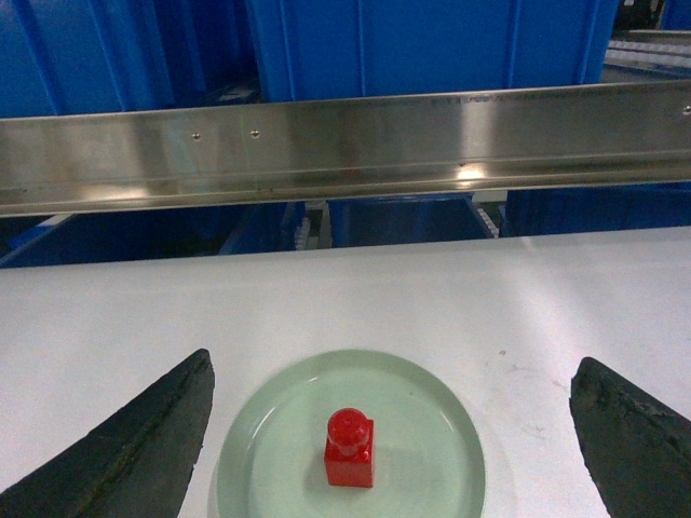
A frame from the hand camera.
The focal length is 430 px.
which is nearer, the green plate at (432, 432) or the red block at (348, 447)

the red block

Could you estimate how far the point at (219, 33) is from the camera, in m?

0.571 meters

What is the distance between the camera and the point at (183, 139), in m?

0.414 meters

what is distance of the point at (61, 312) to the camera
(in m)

0.460 meters

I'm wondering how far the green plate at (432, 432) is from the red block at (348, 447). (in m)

0.083 meters

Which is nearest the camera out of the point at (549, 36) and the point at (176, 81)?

the point at (549, 36)

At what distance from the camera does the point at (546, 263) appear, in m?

0.480 meters

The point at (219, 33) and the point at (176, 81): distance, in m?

0.180 meters

